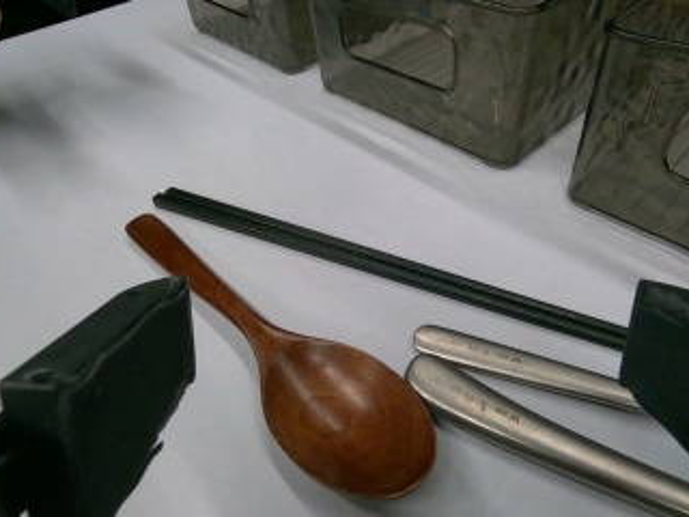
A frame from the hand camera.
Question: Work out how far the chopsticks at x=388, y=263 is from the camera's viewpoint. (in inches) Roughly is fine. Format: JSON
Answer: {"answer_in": 8}

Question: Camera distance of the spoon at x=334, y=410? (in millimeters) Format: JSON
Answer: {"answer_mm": 136}

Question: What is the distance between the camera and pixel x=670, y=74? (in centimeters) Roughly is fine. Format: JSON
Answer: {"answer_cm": 15}

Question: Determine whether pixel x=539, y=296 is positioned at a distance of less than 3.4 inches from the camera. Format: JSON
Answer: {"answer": false}

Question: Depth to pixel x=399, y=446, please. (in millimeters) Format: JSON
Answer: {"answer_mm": 126}

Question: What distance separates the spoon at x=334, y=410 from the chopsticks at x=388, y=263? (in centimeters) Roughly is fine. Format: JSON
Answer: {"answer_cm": 8}

